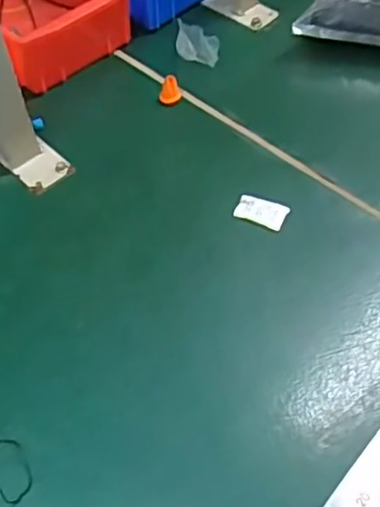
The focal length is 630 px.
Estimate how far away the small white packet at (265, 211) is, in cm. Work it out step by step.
Endpoints: (237, 204), (284, 221)
Actual size ~ 4.1 cm
Size in the image = sqrt((284 - 237)**2 + (221 - 204)**2) = 50 px
Distance = focal length * actual size / size in the image = 630 * 4.1 / 50 = 51.7 cm
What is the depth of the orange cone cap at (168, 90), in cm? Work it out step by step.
Endpoints: (170, 74), (170, 106)
Actual size ~ 2.9 cm
Size in the image = 106 - 74 = 32 px
Distance = focal length * actual size / size in the image = 630 * 2.9 / 32 = 57.1 cm
